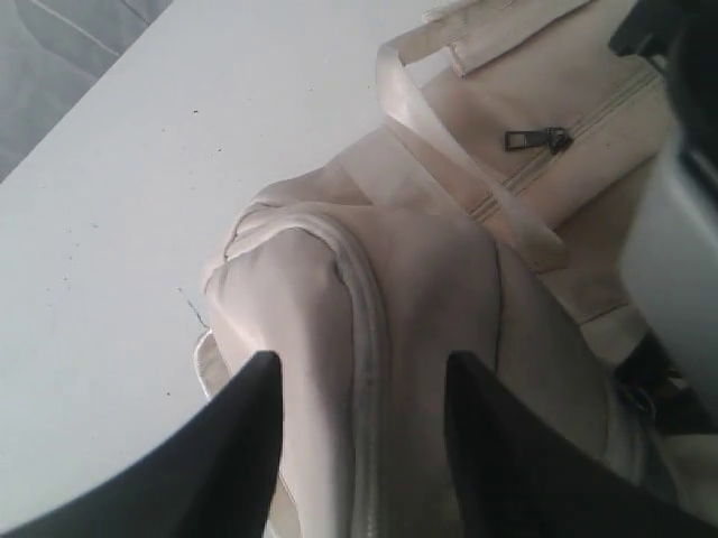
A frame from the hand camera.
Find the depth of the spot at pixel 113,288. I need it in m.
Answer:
0.440 m
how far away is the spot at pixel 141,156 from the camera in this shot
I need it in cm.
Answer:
47.1 cm
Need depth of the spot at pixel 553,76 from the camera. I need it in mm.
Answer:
345 mm
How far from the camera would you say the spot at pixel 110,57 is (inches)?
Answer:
22.1 in
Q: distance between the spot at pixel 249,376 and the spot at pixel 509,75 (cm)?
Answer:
31.7 cm
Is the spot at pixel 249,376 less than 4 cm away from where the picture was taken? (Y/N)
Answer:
N
